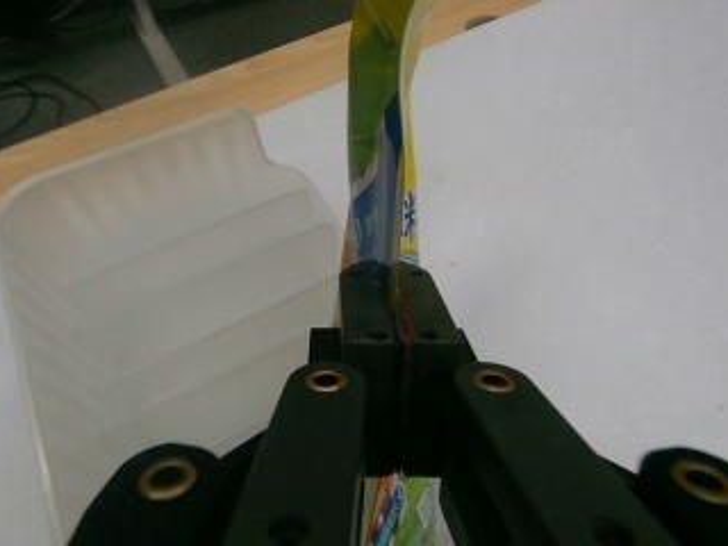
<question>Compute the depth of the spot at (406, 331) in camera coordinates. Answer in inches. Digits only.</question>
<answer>3.4</answer>
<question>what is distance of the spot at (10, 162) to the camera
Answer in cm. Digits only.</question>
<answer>36.2</answer>
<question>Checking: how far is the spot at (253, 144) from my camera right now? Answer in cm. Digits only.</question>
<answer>25.1</answer>
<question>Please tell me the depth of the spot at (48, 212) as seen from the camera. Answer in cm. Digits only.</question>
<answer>21.6</answer>
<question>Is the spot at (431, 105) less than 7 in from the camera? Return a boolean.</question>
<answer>false</answer>
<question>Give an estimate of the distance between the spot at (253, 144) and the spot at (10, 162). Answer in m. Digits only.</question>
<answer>0.244</answer>
